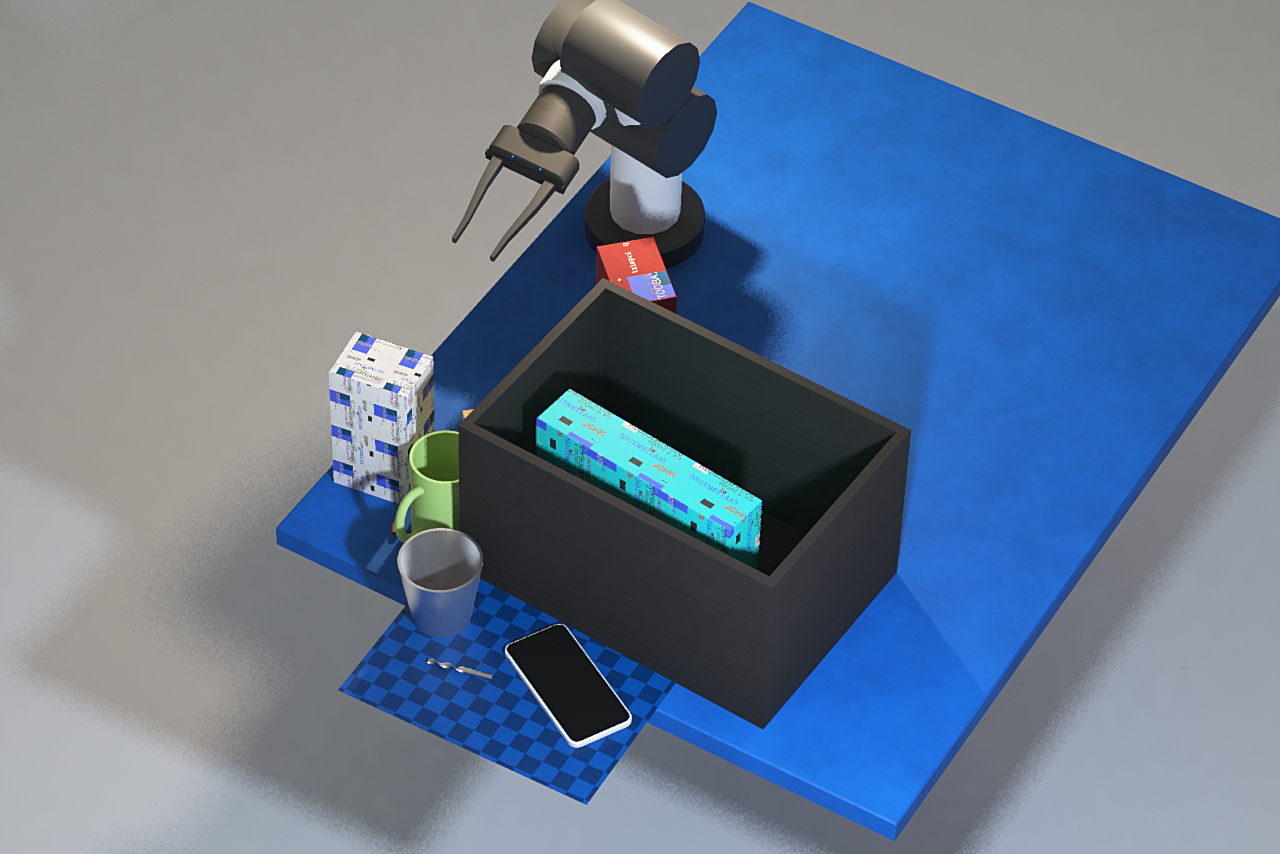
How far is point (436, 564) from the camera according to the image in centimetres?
429.3

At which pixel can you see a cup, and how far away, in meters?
(440,579), 4.306 meters

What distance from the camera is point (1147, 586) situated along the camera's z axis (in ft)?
17.055

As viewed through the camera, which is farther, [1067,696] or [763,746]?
[1067,696]

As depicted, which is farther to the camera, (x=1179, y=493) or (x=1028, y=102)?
(x=1028, y=102)

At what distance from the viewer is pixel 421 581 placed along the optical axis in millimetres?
4297

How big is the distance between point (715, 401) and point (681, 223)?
1.261ft

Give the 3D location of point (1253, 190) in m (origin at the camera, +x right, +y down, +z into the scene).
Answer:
(0.848, -0.327, 5.700)

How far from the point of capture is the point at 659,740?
16.442ft

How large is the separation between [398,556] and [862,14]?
6.330ft

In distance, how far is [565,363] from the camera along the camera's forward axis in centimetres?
432.0

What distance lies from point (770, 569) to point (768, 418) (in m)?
0.167

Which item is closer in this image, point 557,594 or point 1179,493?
point 557,594

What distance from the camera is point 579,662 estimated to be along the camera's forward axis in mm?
4250

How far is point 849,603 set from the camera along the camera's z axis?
13.993 feet

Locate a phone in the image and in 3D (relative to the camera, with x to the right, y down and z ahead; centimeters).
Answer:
(568, 685), at (-7.3, 26.5, 422.8)

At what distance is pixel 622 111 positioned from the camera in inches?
175.31

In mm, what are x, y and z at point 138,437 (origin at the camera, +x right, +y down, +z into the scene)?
(-649, 14, 5337)

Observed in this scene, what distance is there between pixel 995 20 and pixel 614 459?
76.04 inches
